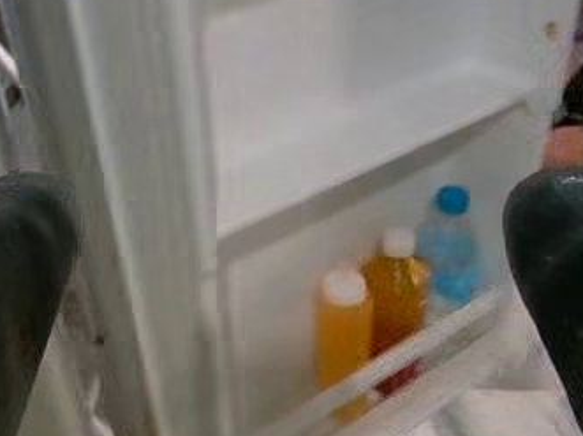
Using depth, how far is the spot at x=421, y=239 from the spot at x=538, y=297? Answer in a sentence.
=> The straight-line distance between the spot at x=421, y=239 and the spot at x=538, y=297 is 620 millimetres.
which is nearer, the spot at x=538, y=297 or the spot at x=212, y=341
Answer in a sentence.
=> Between the spot at x=212, y=341 and the spot at x=538, y=297, the nearer to the camera turns out to be the spot at x=538, y=297.
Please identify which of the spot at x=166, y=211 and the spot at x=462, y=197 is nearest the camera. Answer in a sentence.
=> Between the spot at x=166, y=211 and the spot at x=462, y=197, the lens is nearest to the spot at x=166, y=211.
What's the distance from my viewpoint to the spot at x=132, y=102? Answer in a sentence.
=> The distance from the camera to the spot at x=132, y=102 is 446 millimetres.
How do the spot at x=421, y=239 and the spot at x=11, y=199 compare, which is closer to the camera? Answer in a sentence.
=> Of the spot at x=421, y=239 and the spot at x=11, y=199, nearest the camera position is the spot at x=11, y=199.
